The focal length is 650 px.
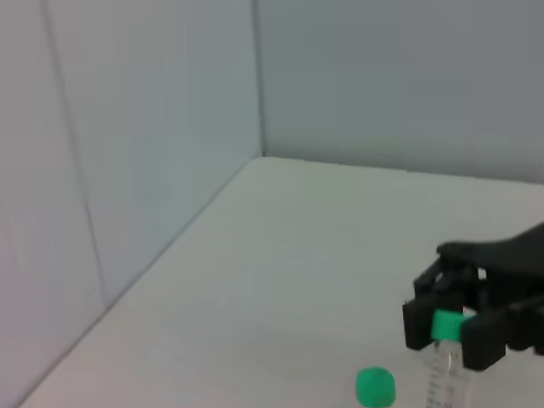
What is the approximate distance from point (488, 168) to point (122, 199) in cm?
46.2

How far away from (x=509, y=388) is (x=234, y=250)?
29.6cm

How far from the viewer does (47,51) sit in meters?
0.467

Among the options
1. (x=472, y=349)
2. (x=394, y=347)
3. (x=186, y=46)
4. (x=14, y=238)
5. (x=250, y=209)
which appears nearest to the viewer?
(x=472, y=349)

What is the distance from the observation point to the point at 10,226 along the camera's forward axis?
0.455m

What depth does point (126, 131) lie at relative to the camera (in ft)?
1.896

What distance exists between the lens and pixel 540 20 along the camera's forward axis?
0.709 m

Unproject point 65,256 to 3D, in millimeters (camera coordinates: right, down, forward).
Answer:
(-165, 42, 520)

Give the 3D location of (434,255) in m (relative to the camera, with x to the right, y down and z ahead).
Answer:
(0.162, 0.051, 0.653)

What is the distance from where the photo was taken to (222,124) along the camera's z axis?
76.6 cm

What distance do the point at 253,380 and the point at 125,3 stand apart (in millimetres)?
329

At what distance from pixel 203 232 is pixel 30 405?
0.271 meters

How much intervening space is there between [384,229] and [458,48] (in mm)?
232

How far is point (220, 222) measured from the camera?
0.727 m

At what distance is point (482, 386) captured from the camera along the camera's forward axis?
49.4cm

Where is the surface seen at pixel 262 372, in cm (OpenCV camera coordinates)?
(-0.7, 13.2, 51.3)

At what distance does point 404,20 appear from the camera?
0.754 meters

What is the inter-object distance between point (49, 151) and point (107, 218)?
10.1 centimetres

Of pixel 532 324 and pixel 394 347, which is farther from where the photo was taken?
pixel 394 347

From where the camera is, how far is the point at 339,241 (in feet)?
2.244

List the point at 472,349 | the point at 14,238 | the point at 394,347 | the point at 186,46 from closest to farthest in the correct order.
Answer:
the point at 472,349 < the point at 14,238 < the point at 394,347 < the point at 186,46

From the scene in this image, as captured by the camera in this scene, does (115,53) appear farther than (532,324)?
Yes

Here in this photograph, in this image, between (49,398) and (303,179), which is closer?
(49,398)
